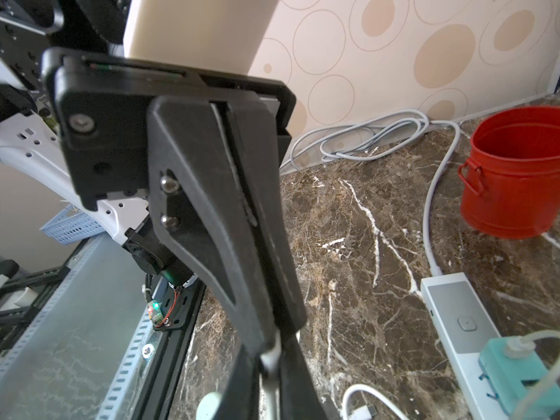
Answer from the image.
camera to the spot at column 366, row 207 distance pls
Measure in cm. A rough figure will do.
42

How far back from the lens is the spot at column 474, row 181? Measure in cm. A rough figure will do.
29

Find the distance between the spot at column 121, row 257 and the camera. Measure in cm. A rough figure will do.
60

Going by depth from the camera, is the spot at column 329, row 70 the nearer one relative to the spot at column 178, row 85? Yes or no?
no

Has the spot at column 356, row 183 got more than 100 cm of space between it and the camera? Yes or no?
no

How far does the camera sit from the spot at column 148, row 47? Measure in cm. A rough figure will do.
9

need distance the spot at column 121, row 257 to the spot at column 178, row 85
Measure in cm. A rough figure will do.
66

